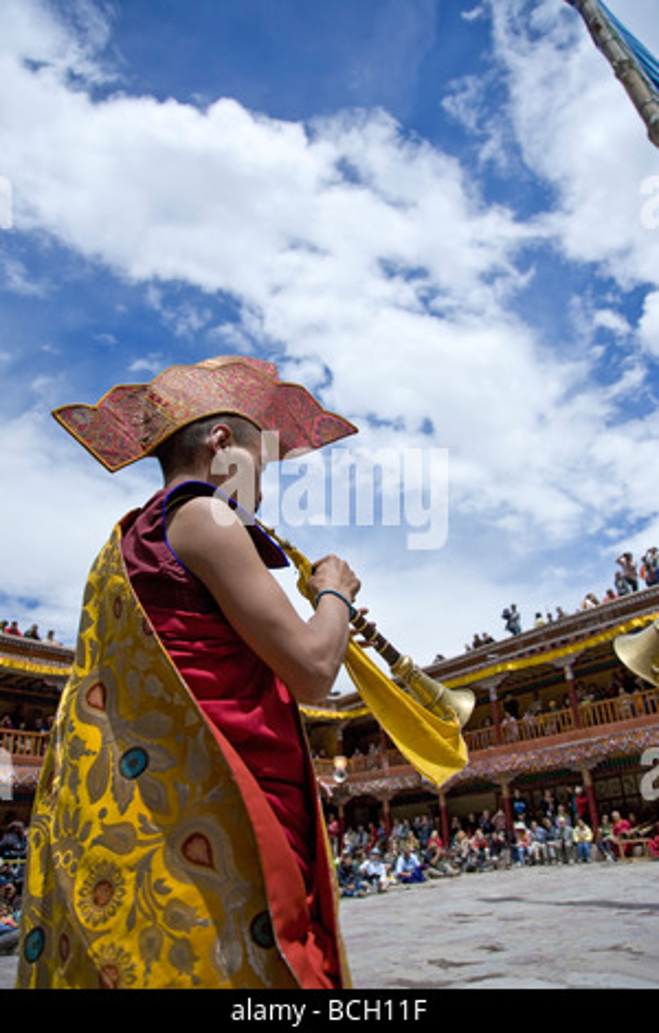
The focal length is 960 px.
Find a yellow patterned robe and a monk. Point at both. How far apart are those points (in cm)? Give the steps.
Yellow patterned robe: at (154, 831), depth ≈ 153.2 cm
Monk: at (190, 713), depth ≈ 156.3 cm
Difference in the image plane ≈ 19.1 cm
Depth difference = 156.3 − 153.2 = 3.1 cm
Straight-line distance = √(difference in the image plane² + depth difference²) = √(19.1² + 3.1²) = 19.3 cm
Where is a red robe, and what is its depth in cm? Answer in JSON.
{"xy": [238, 715], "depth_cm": 160.6}
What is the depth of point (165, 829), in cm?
153.2
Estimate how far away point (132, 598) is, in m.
1.666
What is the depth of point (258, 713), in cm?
163.0
